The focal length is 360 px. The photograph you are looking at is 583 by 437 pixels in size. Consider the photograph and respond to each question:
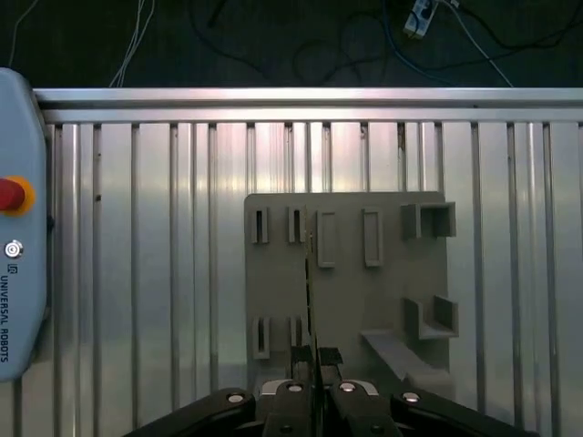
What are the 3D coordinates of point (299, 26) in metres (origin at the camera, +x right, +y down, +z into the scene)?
(0.031, -0.668, 1.215)

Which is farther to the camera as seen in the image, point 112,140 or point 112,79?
point 112,79

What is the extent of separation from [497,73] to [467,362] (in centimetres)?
121.9

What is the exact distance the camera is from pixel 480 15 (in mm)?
1246

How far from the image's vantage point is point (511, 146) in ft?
1.276

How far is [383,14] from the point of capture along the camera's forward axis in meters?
1.225

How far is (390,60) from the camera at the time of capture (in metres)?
1.223

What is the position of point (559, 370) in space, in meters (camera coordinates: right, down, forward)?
(0.284, 0.154, 0.376)

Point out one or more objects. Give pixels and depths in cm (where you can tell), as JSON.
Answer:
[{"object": "red stop button", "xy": [10, 193]}, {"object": "ribbed metal table", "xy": [165, 274], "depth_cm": 36.8}, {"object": "grey fixture plate", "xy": [352, 300], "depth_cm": 36.6}, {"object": "ram", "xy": [308, 287]}]

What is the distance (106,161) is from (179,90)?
10.6 cm

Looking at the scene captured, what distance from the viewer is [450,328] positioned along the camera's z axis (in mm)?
336

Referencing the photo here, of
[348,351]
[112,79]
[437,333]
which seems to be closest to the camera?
[437,333]

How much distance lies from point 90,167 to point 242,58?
97.4cm

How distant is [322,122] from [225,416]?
32.9 cm

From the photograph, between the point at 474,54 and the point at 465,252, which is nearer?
the point at 465,252

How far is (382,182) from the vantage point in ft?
1.239

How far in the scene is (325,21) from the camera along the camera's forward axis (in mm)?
1218

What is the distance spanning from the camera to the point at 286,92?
1.241 ft
